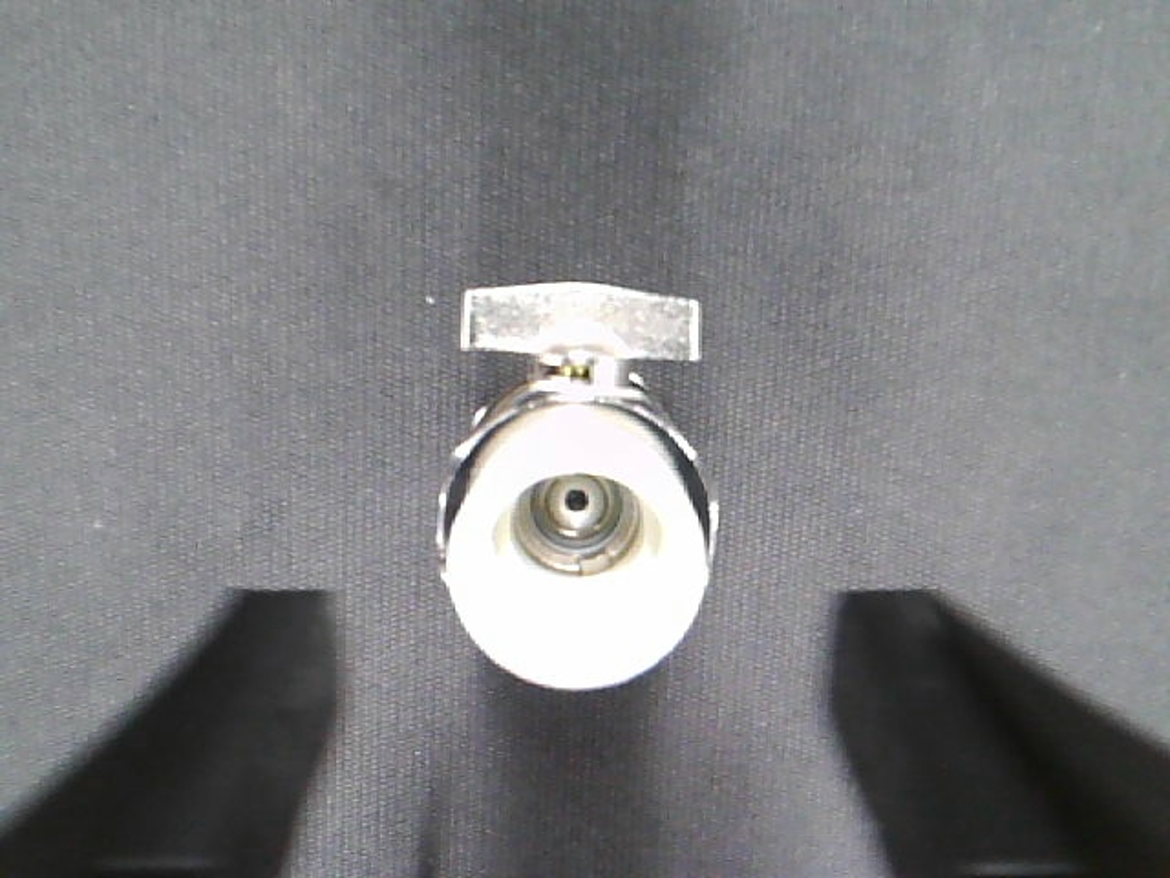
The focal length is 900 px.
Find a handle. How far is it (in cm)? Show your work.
Pixel: (578, 326)
Opposite edges: (580, 346), (583, 282)
Span in pixels = √((583 - 580)² + (346 - 282)²) = 64 px
True span ≈ 1.3 cm
Distance = focal length · true span / span in pixels = 900 · 1.3 / 64 = 18.3 cm
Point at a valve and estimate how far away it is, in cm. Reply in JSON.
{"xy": [576, 558], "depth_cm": 17.6}
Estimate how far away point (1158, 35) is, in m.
0.213
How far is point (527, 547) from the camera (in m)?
0.172
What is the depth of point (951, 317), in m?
0.217
